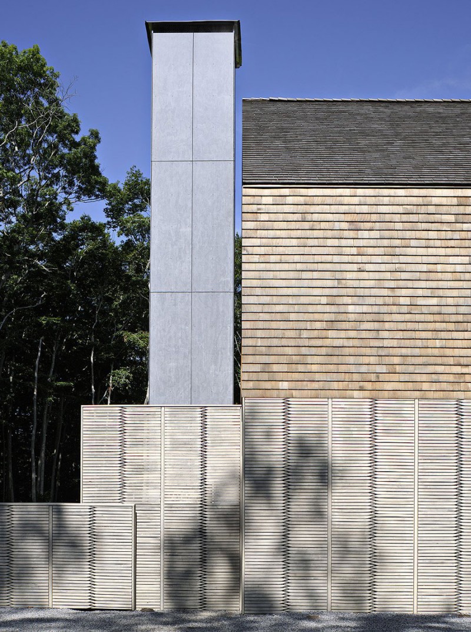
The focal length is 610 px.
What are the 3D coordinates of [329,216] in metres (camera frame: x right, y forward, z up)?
(1.49, 9.65, 1.58)

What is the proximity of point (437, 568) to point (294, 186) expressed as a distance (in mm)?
6037

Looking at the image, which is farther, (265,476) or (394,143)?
(394,143)

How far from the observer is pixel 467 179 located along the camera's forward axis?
9891 millimetres

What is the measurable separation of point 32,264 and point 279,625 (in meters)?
14.1

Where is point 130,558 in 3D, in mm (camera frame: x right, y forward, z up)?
(-1473, 8516, -3396)

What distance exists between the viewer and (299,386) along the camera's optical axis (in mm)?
9195

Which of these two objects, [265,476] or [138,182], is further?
[138,182]

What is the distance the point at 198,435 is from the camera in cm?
888

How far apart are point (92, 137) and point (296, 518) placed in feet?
50.9

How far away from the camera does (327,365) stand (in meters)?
9.24

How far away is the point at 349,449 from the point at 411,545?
155cm

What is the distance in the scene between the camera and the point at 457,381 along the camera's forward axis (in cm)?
923

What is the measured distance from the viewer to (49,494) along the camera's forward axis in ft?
77.8

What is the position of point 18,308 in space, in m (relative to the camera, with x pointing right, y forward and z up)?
(-6.31, 17.66, 0.23)

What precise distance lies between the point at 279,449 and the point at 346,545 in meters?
1.61

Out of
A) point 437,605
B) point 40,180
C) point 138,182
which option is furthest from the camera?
point 138,182

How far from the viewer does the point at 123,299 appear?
74.1 ft

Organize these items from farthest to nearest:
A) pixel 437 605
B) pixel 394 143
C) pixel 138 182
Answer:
pixel 138 182, pixel 394 143, pixel 437 605

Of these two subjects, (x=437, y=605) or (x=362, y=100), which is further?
(x=362, y=100)

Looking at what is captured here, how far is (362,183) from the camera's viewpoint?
9750mm

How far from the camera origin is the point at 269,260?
9.53m

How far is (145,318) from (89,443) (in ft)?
49.1
